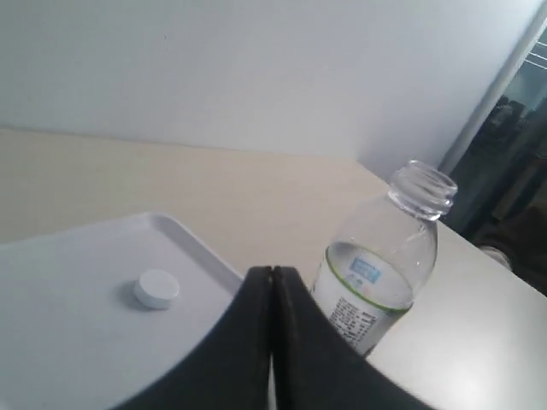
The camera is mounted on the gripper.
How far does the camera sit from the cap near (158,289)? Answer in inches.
The cap near (158,289) sits about 15.1 inches away.
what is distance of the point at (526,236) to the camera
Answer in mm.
Approximately 1229 millimetres.
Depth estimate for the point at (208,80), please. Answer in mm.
I'd say 676 millimetres.
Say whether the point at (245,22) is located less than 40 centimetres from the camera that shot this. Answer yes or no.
No.
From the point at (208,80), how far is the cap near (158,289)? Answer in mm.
~394 millimetres
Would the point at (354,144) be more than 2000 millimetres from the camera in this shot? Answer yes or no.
No.
